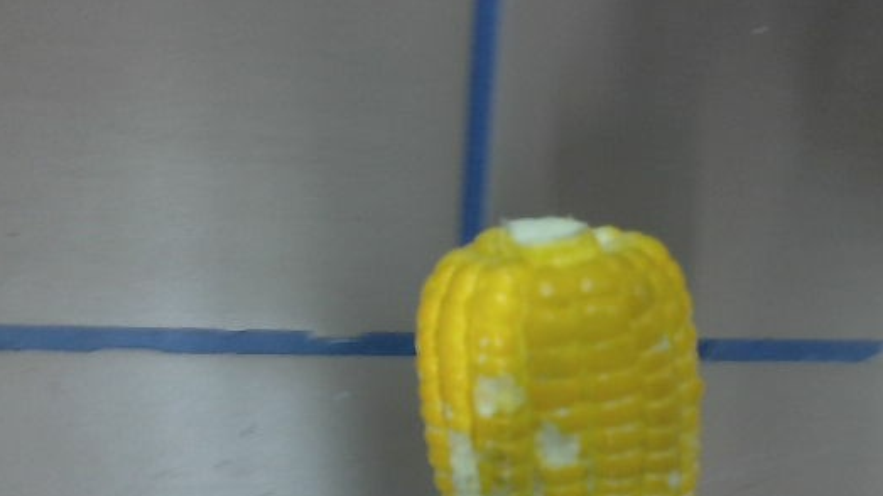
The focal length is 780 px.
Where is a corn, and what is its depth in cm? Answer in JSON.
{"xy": [557, 355], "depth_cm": 11.5}
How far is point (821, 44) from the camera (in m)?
0.31
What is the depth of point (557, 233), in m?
0.13
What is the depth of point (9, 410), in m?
0.30
